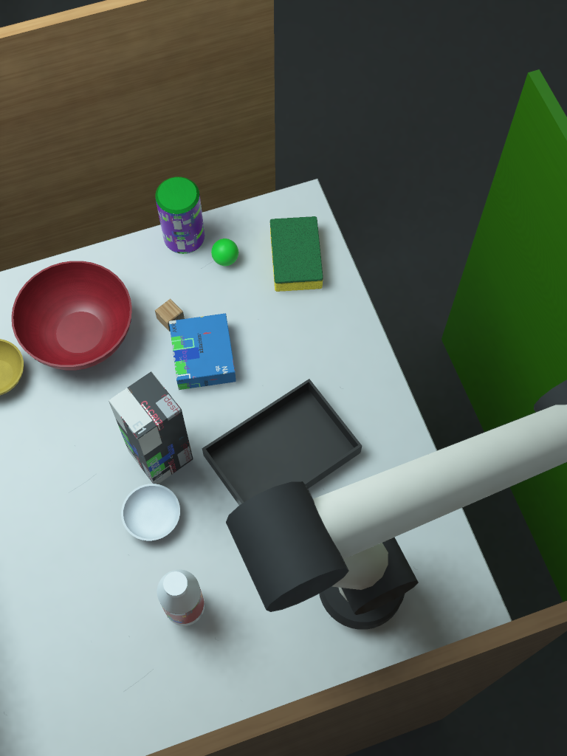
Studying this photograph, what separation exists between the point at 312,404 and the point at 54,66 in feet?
2.198

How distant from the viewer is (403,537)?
4.675ft

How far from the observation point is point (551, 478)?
6.835 feet

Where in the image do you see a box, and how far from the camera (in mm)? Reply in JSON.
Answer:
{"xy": [202, 351], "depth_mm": 1502}

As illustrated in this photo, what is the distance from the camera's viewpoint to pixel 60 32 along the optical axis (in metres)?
1.538

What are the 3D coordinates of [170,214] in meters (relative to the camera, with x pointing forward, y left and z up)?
(1.508, 0.168, 0.243)

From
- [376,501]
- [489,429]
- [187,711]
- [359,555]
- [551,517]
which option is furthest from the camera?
[489,429]

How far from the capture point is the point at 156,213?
2.041m

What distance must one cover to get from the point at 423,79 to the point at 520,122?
1198 mm

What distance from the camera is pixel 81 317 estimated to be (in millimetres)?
1561

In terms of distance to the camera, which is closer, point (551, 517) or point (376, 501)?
point (376, 501)

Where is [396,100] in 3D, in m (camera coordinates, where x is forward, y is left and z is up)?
(2.811, -0.314, 0.769)

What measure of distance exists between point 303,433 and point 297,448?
2.6 cm

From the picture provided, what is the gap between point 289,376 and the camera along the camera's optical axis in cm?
152.5

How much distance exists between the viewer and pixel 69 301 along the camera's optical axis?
61.60 inches

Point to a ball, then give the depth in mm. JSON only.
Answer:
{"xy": [224, 252], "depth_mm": 1567}

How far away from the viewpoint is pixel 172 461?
4.665ft

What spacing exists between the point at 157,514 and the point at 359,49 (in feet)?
6.157

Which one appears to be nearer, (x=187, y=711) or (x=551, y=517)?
(x=187, y=711)
